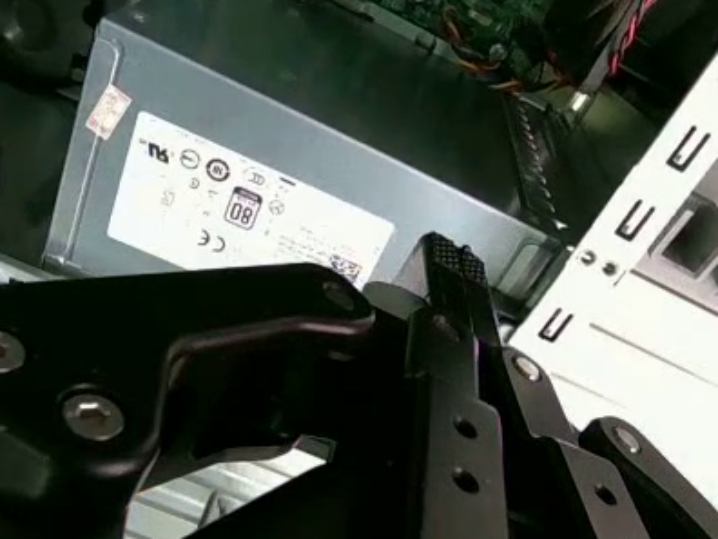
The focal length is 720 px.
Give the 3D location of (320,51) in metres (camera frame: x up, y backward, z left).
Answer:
(0.074, -0.252, 0.013)

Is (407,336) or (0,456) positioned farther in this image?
(407,336)

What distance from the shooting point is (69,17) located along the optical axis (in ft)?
1.129

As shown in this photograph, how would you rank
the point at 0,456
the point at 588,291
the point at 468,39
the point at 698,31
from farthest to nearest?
the point at 468,39 → the point at 588,291 → the point at 698,31 → the point at 0,456

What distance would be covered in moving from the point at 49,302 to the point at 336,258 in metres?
0.136

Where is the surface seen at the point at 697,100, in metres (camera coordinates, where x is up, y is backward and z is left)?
(0.040, -0.169, -0.080)

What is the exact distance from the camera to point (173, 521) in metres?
0.508

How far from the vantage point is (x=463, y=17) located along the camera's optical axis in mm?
315

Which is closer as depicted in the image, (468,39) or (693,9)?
(693,9)

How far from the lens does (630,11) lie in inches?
6.78

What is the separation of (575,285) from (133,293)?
136mm

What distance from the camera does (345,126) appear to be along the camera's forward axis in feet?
0.676

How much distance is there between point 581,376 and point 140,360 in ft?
1.225

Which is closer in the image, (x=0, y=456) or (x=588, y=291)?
(x=0, y=456)

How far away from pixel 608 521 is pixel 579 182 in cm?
18.6

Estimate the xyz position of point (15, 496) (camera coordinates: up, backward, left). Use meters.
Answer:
(-0.022, -0.068, 0.033)

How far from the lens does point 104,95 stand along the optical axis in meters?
0.202

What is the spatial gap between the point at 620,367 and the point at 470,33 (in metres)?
0.213

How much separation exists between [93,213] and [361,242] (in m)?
0.080

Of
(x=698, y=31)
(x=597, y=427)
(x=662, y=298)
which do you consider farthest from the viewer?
(x=662, y=298)

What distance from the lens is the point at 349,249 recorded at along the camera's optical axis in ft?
0.710

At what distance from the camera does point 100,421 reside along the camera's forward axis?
7.2 cm

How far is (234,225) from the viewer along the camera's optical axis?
21.7 centimetres
